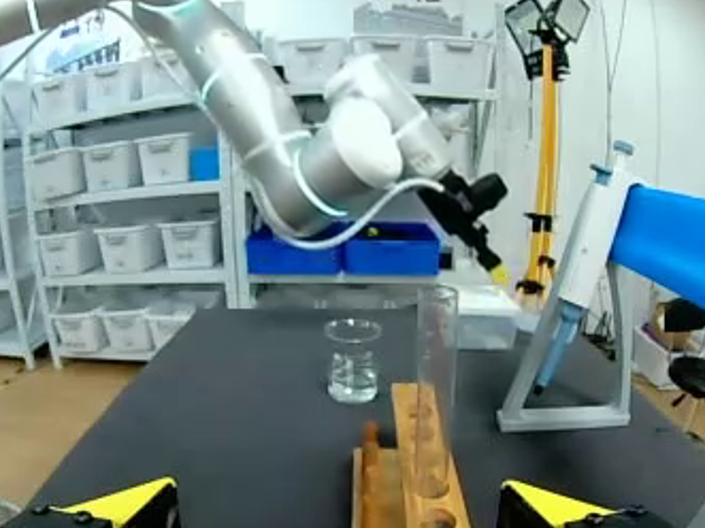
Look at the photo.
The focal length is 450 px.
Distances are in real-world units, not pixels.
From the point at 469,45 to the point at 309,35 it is 92 centimeters.
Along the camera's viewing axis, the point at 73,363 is 219 centimeters out.
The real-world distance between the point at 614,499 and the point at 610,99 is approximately 261 centimeters.
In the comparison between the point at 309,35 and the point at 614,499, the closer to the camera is the point at 614,499.
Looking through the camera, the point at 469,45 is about 177 centimeters away.
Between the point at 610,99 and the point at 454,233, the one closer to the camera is the point at 454,233.
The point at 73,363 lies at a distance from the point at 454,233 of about 242 centimeters.
